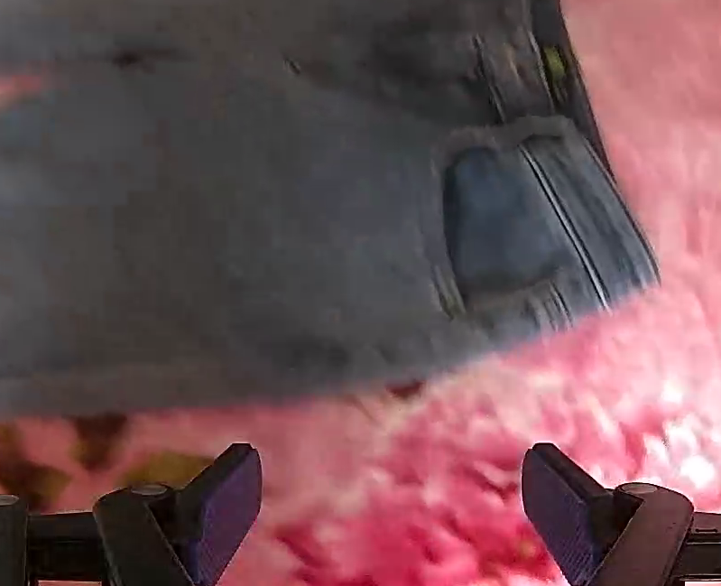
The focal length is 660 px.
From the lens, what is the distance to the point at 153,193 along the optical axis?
15.02 inches

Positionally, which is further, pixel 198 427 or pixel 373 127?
pixel 373 127

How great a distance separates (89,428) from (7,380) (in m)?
0.060

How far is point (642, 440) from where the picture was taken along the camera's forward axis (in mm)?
314

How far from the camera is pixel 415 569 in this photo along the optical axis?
0.992 feet

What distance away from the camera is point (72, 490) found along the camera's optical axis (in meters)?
0.326

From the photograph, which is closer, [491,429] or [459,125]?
[491,429]

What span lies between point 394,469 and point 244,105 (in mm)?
240

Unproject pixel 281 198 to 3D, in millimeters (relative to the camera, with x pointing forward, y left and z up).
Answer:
(379, 45, 54)

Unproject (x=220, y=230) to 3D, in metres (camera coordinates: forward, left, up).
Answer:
(0.373, 0.079, 0.035)

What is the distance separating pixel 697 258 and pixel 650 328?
0.058 metres

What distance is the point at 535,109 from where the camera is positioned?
1.282ft

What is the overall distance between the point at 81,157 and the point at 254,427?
0.202 metres

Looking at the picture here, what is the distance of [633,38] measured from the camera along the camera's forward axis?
443 mm

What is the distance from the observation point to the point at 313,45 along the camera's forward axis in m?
0.431

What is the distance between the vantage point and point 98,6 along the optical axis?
42.9 centimetres

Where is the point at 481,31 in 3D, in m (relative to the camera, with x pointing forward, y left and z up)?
(0.428, -0.082, 0.179)

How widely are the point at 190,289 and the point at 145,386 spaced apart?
0.192ft

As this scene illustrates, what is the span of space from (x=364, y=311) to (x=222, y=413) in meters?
0.090

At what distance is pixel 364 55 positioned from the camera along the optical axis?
0.422m

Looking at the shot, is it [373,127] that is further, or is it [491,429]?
[373,127]
